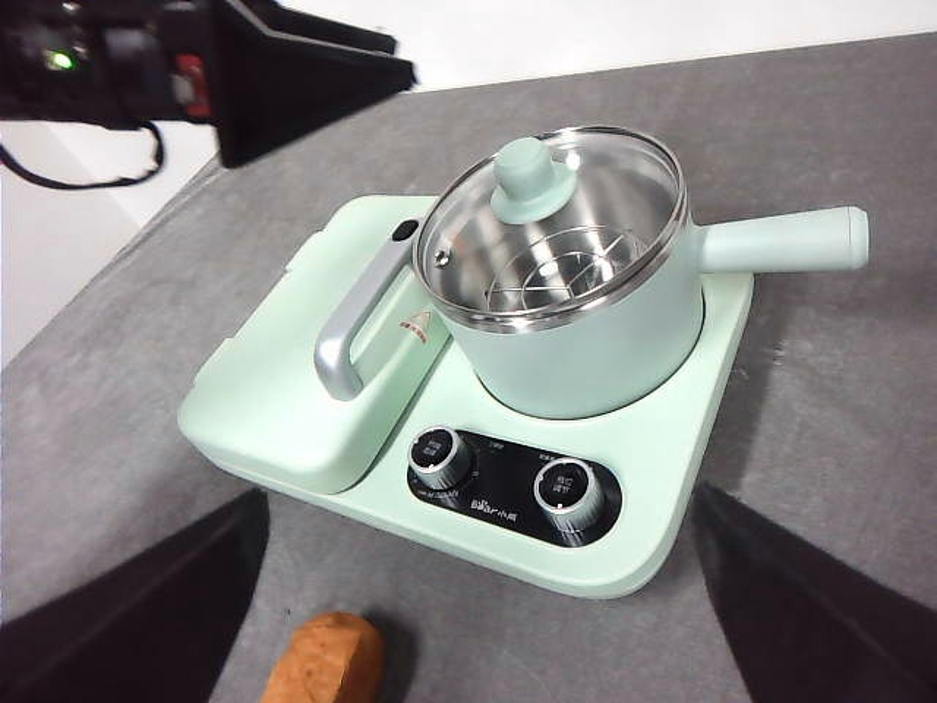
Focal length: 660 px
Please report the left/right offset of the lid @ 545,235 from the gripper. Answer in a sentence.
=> For the fingers to line up with the lid @ 545,235, the hand should shift 1.4 inches to the right.
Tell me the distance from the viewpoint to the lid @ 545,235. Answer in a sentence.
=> The distance from the camera to the lid @ 545,235 is 14.4 inches.
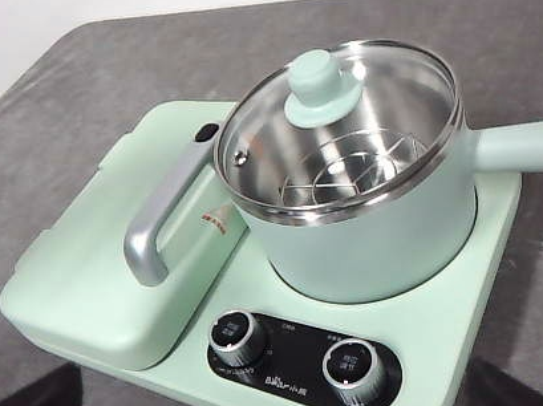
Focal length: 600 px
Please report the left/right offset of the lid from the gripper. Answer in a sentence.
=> For the fingers to line up with the lid, the hand should shift 1.7 inches to the right.
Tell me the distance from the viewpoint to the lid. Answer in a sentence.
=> The distance from the camera to the lid is 14.3 inches.
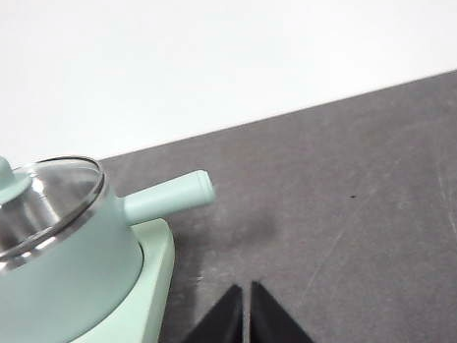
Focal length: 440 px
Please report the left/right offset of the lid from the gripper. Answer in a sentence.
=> For the fingers to line up with the lid, the hand should shift 7.1 inches to the left.
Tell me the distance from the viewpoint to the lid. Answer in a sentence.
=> The distance from the camera to the lid is 13.8 inches.
